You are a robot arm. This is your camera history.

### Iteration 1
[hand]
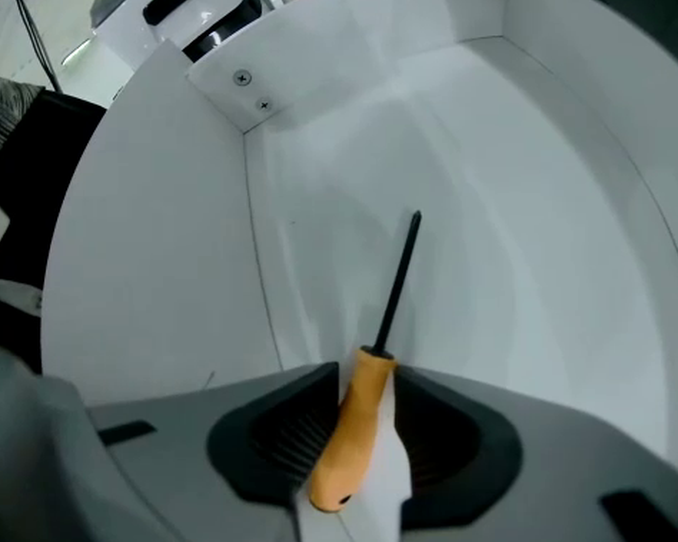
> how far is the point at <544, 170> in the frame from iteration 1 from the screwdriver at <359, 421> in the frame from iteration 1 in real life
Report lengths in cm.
18.7

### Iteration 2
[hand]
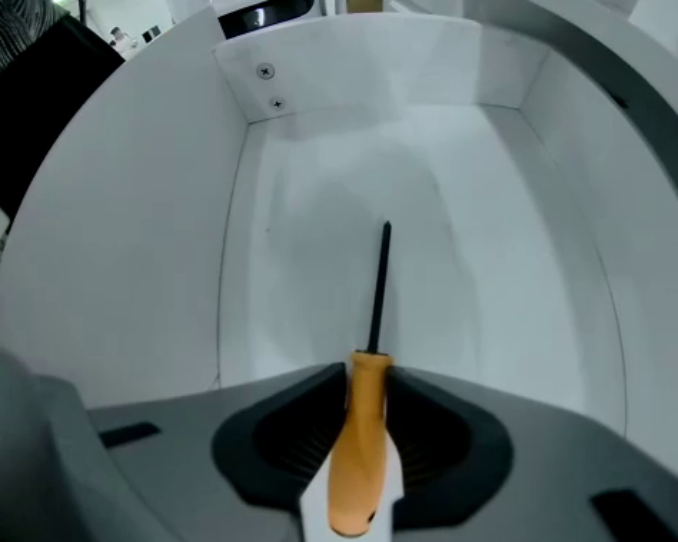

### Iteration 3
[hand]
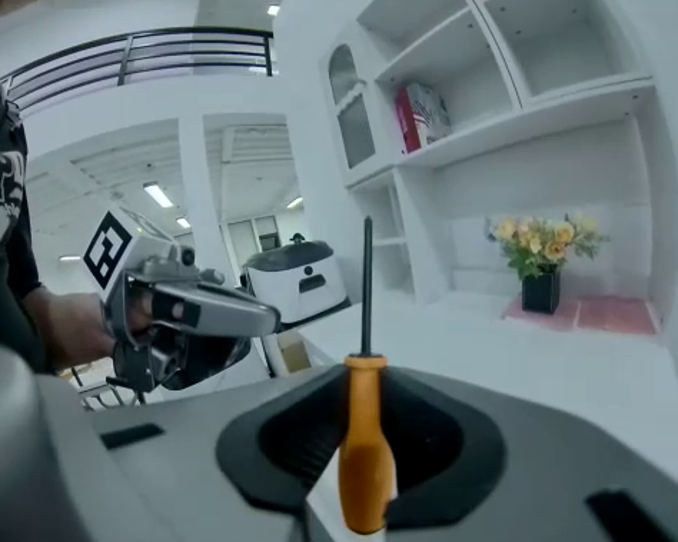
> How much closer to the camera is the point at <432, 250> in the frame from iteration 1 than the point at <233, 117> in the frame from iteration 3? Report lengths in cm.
154.0
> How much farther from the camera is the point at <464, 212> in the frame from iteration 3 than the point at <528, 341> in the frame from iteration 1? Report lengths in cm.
62.5
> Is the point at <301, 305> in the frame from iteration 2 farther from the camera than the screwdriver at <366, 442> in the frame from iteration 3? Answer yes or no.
yes
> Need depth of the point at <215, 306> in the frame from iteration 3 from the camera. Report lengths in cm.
15.1
